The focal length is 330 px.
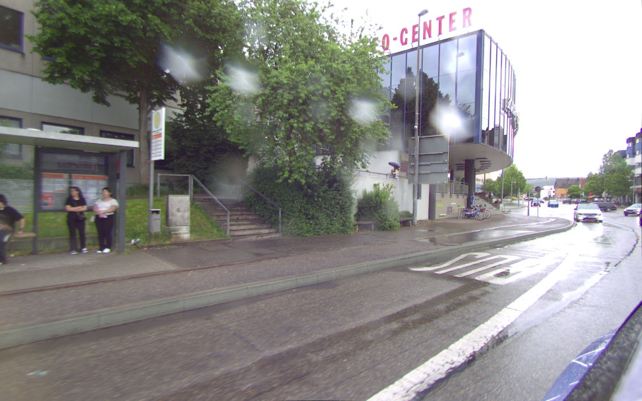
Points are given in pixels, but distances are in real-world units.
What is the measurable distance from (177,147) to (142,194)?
12.0 ft

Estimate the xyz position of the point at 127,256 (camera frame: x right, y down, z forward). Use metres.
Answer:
(-4.31, 1.31, 7.57)

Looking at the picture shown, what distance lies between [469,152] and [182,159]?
68.2ft

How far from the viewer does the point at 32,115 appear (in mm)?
15486

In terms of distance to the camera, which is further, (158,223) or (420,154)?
(420,154)

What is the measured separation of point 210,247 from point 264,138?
378 centimetres

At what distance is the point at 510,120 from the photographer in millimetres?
25258

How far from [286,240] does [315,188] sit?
2.96m

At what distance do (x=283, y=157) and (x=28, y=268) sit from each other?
6645 millimetres

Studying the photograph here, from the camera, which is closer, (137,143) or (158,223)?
(137,143)

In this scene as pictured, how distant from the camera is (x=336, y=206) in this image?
13.7 metres

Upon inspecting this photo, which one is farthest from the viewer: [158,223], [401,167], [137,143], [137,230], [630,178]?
[630,178]

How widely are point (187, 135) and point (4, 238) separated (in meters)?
11.6

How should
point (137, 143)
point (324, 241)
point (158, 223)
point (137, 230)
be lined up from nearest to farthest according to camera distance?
point (137, 143)
point (158, 223)
point (137, 230)
point (324, 241)

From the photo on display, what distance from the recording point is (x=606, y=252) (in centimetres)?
1012

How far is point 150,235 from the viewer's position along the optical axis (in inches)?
354

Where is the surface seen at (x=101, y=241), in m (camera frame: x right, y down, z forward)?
(-5.16, 1.03, 7.96)

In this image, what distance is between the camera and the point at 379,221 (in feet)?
53.2

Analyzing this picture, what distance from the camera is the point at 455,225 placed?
19333 millimetres

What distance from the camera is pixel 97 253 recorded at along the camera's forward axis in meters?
7.68

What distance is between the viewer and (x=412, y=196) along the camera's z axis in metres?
21.2

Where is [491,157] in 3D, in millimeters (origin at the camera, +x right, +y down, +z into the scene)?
(15190, -3302, 28888)

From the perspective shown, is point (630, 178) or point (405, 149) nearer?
point (405, 149)
